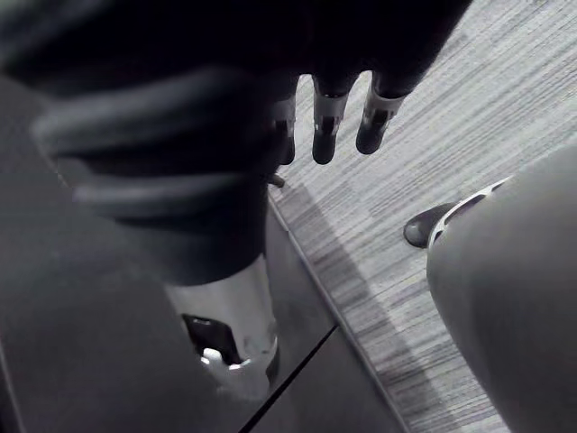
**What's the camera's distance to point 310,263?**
Somewhere near 0.555 meters.

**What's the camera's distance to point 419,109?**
Somewhere near 0.564 meters.

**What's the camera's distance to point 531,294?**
Somewhere near 0.131 meters.

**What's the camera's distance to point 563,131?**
Somewhere near 0.461 meters.

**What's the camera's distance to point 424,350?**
Somewhere near 0.547 meters.

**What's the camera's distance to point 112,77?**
Somewhere near 0.039 meters.

